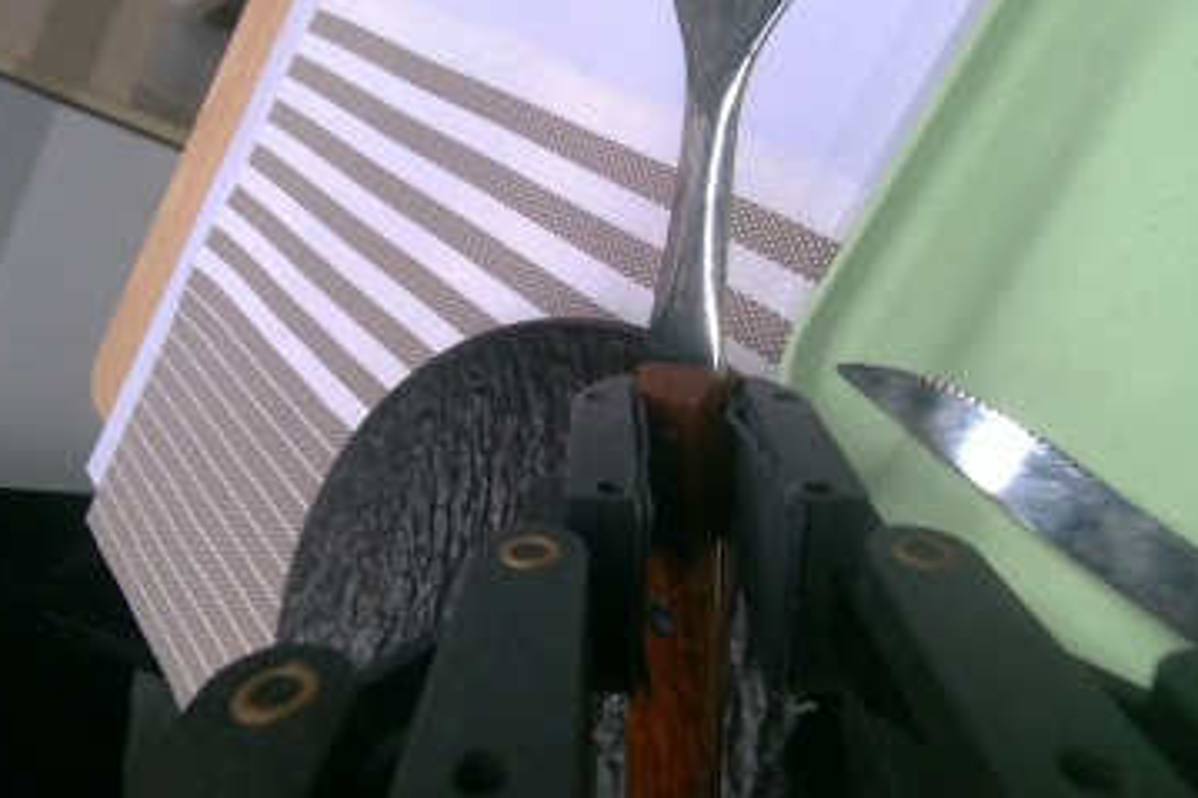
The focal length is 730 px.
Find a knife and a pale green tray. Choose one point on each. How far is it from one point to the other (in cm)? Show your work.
Knife: pixel (1169, 575), depth: about 13.0 cm
Pale green tray: pixel (1076, 272), depth: about 14.7 cm
Offset across the image: about 5.8 cm
Depth offset = 14.7 - 13.0 = 1.7 cm
Distance = sqrt(offset across the image^2 + depth offset^2) = sqrt(5.8^2 + 1.7^2) = 6.0 cm
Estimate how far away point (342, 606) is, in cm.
23.1
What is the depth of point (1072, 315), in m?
0.15
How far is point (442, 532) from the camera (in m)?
0.22
